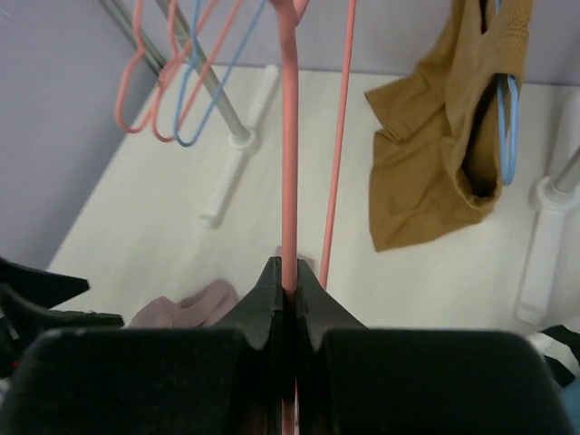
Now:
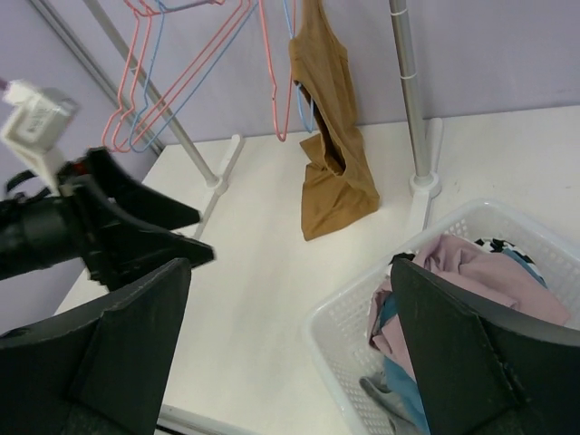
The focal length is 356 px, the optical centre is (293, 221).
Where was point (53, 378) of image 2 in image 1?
on the gripper
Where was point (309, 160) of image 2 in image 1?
[379, 125]
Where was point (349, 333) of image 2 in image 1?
hidden
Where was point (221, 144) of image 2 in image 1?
[250, 76]
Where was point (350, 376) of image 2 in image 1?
out of view
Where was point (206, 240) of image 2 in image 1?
[232, 223]
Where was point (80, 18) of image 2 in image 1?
out of view
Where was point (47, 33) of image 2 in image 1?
out of view
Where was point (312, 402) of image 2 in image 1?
out of view
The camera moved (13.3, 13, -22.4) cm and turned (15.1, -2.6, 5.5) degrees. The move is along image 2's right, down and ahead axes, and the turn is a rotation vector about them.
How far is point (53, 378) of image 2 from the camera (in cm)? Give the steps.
Match in image 1: it moves with the camera, so can't triangulate
Estimated depth ~ 6.6 cm
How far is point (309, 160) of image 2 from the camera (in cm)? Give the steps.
Match in image 1: (379, 125)
Lens distortion: small
Without the rotation = (379, 125) rotated by (-15.1, 2.6, -5.5) degrees = (388, 212)
Shift in x = 388 - 309 = 79 px
Pixels from centre = 388 - 293 = 95 px
Depth = (focal length * move right - pixels from centre * move ahead) / shift = (356 * 13.3 - 95 * (-22.4)) / 79 = (4734.8 - (-2128)) / 79 = 6862.8 / 79 = 86.9 cm
